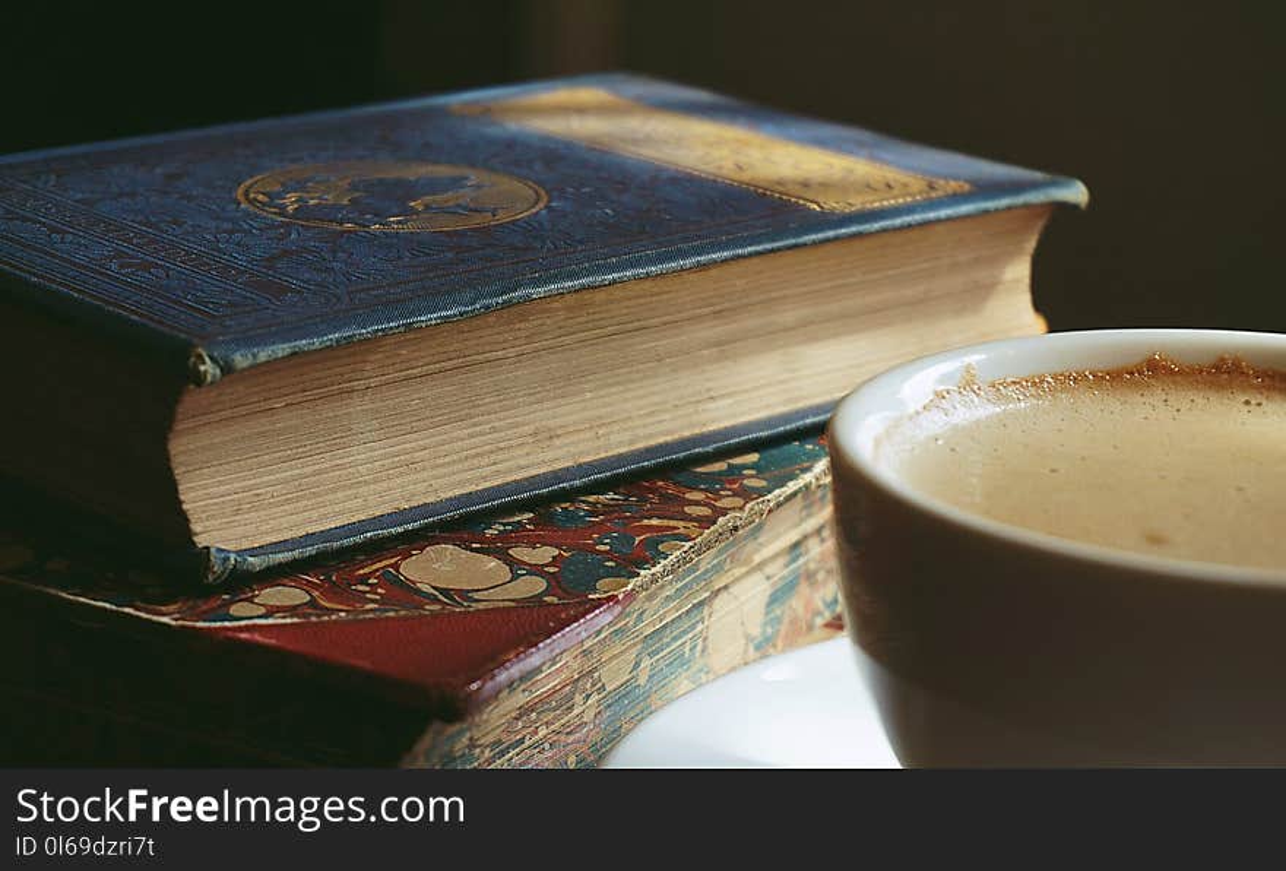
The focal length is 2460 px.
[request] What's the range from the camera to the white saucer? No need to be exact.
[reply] about 37cm
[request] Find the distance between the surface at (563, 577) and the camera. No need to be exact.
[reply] about 38cm
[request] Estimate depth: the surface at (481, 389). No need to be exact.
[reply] about 40cm
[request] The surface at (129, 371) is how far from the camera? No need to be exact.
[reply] about 37cm
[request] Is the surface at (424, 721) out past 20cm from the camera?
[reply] yep
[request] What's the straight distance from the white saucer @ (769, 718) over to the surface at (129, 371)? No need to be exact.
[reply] about 11cm
